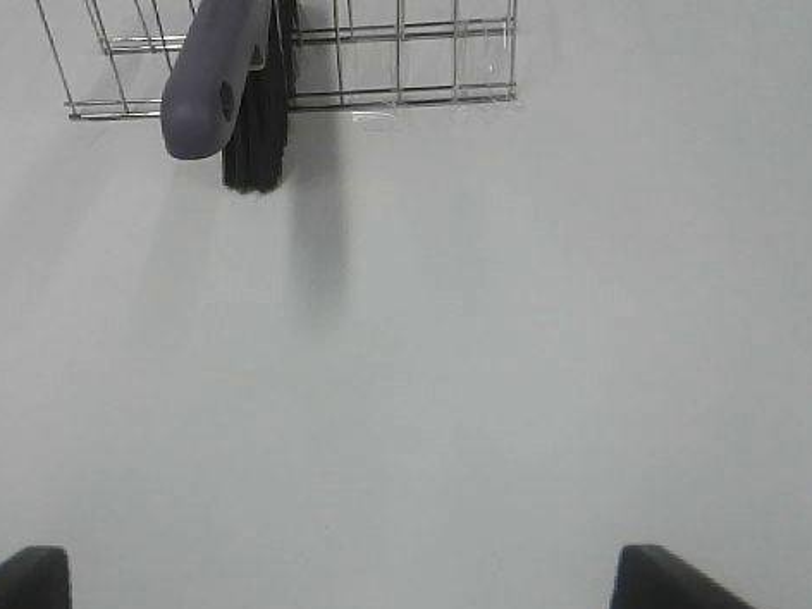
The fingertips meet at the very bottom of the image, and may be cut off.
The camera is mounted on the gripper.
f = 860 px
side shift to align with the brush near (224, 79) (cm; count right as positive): -4.2
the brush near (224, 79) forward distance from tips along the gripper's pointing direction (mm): 283
